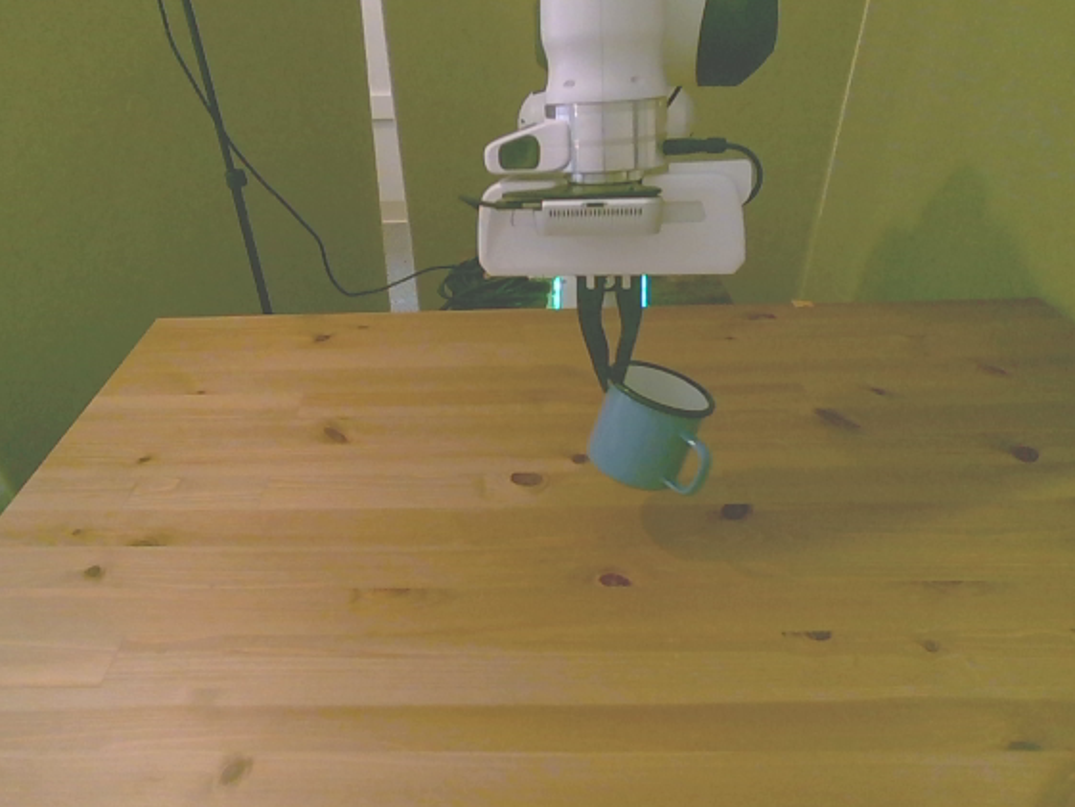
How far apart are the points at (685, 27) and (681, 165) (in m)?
0.104
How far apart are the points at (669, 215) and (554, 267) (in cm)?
9.3
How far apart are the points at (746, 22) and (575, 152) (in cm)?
15.9
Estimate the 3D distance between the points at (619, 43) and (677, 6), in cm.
9.2
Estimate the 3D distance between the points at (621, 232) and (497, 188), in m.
0.098
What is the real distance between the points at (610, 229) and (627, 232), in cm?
1.3
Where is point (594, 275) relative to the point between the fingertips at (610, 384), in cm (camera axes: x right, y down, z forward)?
-1.8, -8.5, -4.1
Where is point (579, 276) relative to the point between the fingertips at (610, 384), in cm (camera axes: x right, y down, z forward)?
-3.0, -8.4, -3.7
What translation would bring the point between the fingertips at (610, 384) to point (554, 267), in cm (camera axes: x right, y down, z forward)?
-4.9, -9.1, -4.2
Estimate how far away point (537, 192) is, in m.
0.554
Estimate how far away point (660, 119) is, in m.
0.521
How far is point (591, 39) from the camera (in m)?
0.491
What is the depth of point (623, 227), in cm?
55.5
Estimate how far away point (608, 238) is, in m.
0.560
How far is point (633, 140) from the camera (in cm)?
51.3
